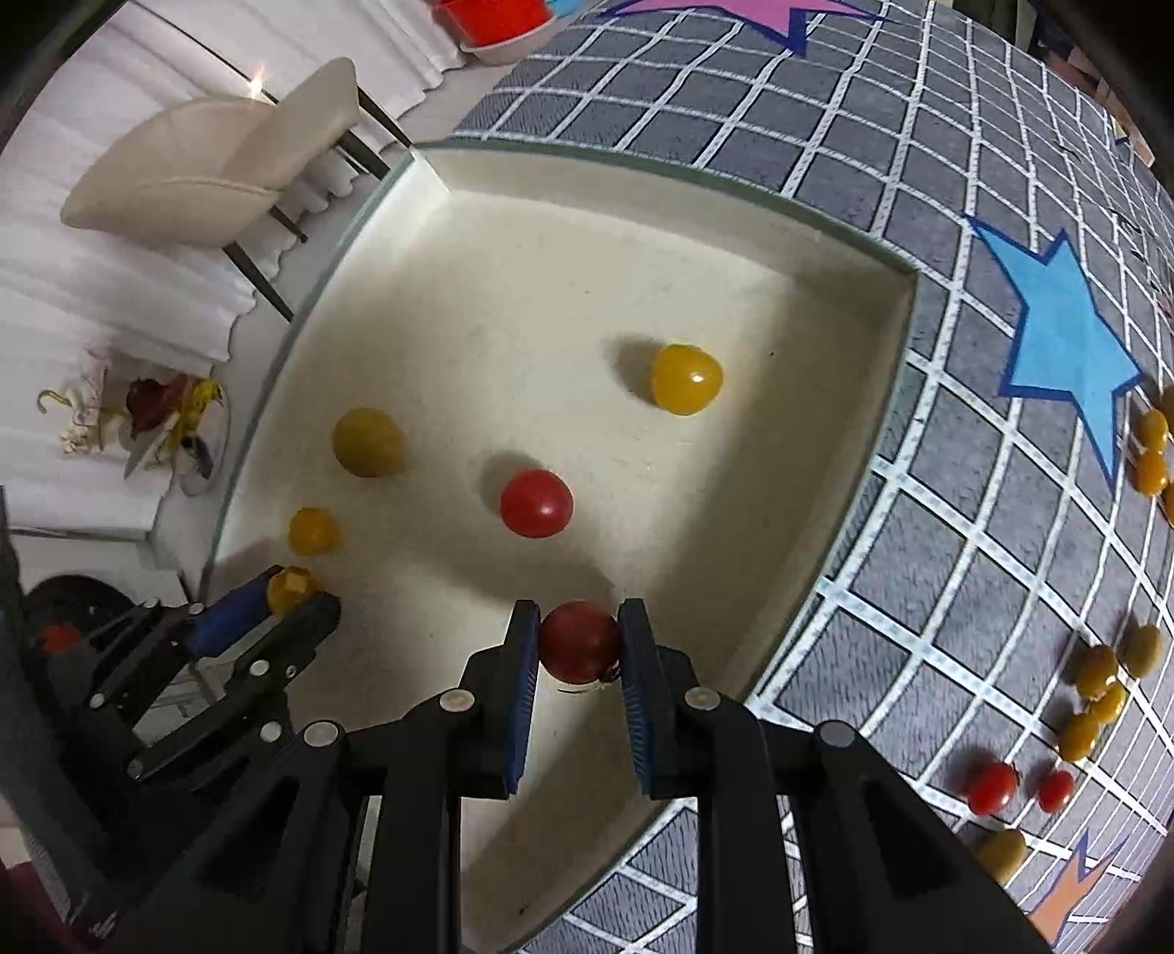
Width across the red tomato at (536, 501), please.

Approximately 2.2 centimeters.

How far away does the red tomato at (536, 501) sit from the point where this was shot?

12.8 centimeters.

